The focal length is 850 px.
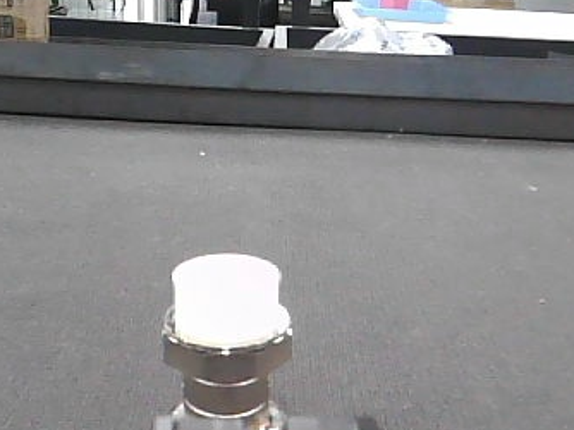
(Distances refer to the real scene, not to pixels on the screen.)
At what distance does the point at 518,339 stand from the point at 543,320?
0.035m

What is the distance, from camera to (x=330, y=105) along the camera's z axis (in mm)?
900

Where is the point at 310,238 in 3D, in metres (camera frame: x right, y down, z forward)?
(0.017, 0.017, 0.610)

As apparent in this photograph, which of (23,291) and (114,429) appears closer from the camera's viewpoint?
(114,429)

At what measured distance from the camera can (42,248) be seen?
1.877 feet

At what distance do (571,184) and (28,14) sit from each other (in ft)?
2.170

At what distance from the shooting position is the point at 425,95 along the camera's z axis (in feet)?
2.946

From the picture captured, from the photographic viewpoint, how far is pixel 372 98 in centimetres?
89.8

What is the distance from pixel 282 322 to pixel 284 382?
17.5 cm

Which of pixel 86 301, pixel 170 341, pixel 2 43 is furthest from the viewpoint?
pixel 2 43

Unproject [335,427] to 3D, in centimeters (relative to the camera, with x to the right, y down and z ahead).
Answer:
(0.6, 2.6, 10.5)

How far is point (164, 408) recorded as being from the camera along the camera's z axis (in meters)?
0.395

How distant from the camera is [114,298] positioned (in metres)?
0.503

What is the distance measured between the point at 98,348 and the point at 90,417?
0.064 metres

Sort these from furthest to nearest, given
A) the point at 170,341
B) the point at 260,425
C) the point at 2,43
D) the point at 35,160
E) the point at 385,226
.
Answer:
the point at 2,43 > the point at 35,160 > the point at 385,226 > the point at 260,425 > the point at 170,341

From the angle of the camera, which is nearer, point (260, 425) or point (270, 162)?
point (260, 425)

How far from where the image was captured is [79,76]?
88.1cm

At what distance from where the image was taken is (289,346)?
0.823ft

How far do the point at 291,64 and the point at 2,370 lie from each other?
1.772ft

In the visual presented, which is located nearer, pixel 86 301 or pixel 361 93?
pixel 86 301

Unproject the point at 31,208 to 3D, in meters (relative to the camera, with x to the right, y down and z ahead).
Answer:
(-0.194, -0.005, 0.643)

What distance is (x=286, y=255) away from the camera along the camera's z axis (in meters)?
0.578

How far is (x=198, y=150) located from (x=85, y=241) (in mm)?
243
